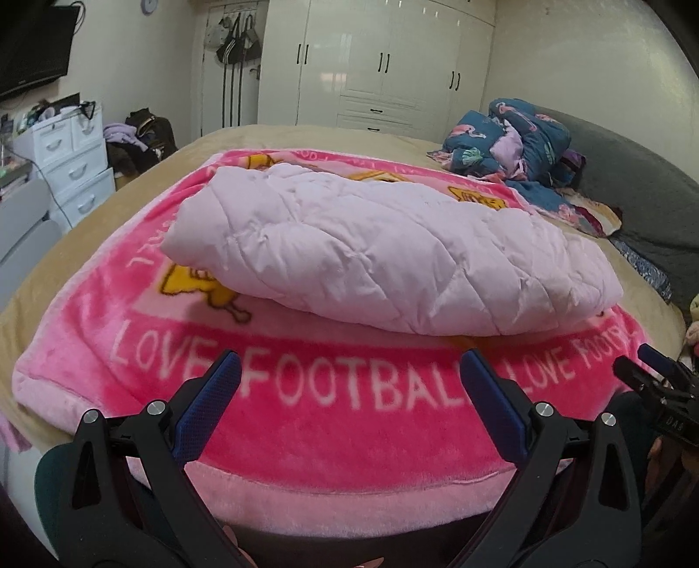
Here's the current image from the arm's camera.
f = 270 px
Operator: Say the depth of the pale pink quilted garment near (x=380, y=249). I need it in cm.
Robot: about 21.7 cm
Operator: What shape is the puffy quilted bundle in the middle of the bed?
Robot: Long and rounded, like a thick roll
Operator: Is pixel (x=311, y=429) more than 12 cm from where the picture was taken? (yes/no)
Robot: yes
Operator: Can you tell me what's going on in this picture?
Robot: A puffy, pale pink quilted item lies folded on a bright pink blanket with lettering, spread over a bed in a bedroom, with gripper jaws in the foreground.
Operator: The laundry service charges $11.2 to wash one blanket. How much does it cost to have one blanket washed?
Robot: $11.2
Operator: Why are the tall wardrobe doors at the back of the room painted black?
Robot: They're white, not black.
